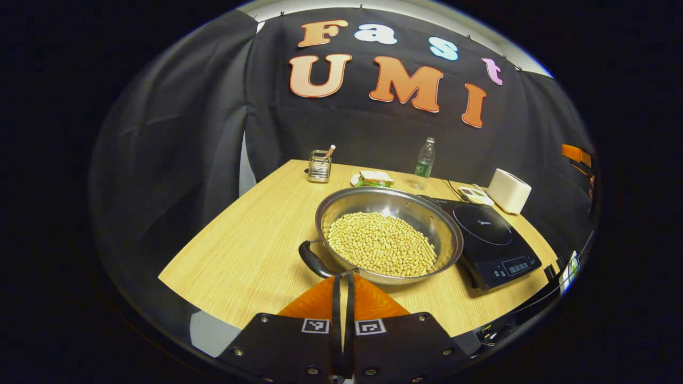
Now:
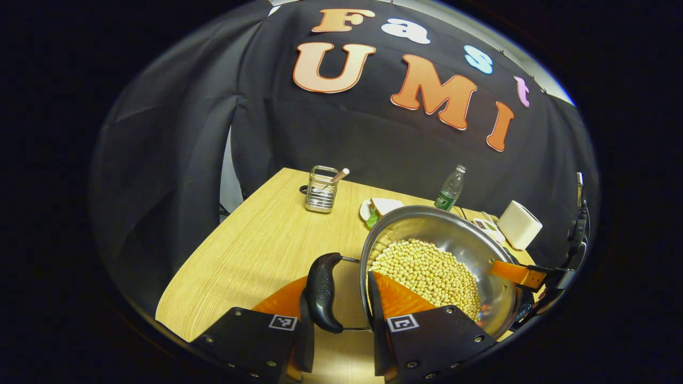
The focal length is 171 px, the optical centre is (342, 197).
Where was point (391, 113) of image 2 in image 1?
[372, 107]
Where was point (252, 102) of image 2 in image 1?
[259, 109]
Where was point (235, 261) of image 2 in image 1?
[256, 210]
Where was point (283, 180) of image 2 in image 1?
[290, 167]
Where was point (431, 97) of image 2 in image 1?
[403, 89]
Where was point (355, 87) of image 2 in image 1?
[340, 89]
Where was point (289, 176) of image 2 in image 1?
[295, 164]
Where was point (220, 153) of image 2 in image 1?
[238, 153]
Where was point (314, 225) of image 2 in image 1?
[313, 192]
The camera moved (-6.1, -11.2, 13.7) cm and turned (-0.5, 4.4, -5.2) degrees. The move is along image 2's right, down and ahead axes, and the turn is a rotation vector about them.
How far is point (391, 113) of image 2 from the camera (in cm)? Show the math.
In image 1: (372, 107)
Lens distortion: too large to triangulate
Depth by eye ≈ 58.0 cm
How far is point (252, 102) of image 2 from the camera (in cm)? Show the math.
In image 1: (259, 109)
Lens distortion: too large to triangulate
Depth by eye ≈ 55.9 cm
